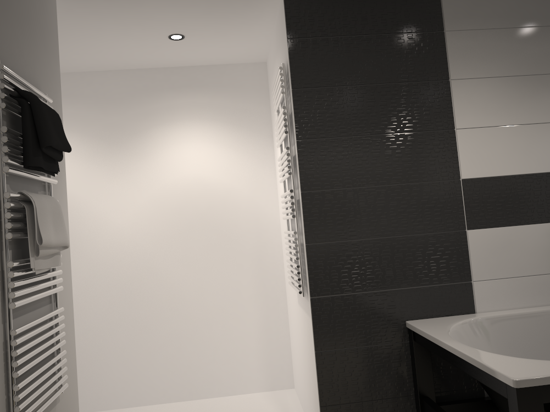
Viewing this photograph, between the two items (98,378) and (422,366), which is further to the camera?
(98,378)

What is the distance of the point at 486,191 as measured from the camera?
2686 millimetres

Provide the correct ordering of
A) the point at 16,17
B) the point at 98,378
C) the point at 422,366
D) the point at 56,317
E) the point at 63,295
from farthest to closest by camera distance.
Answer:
1. the point at 98,378
2. the point at 422,366
3. the point at 63,295
4. the point at 56,317
5. the point at 16,17

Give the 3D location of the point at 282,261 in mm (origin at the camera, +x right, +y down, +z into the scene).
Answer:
(59, 426, 3762)

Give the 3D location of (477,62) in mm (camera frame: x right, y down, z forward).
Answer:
(1140, -810, 2716)

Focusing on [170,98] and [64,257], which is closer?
[64,257]

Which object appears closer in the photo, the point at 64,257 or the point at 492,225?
the point at 64,257

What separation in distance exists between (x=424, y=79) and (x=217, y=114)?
1671mm

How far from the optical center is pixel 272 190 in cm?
378

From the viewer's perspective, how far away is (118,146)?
12.1ft

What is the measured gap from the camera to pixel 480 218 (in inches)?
105

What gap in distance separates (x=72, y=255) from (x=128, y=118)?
1.11 m

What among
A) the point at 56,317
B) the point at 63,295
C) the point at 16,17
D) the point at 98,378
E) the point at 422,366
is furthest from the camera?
the point at 98,378

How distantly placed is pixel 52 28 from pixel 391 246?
203 centimetres

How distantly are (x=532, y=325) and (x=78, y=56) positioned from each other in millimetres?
3295

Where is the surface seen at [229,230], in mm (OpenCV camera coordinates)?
(-349, 189, 3735)

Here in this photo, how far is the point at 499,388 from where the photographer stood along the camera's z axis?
1.74 meters

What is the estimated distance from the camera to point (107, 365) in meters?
3.61

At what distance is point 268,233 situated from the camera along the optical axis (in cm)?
376

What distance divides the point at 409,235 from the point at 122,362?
2321 mm

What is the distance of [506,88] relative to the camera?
2.72 meters

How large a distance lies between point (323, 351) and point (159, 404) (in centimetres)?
169

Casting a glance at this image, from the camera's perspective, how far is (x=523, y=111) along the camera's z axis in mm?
2726
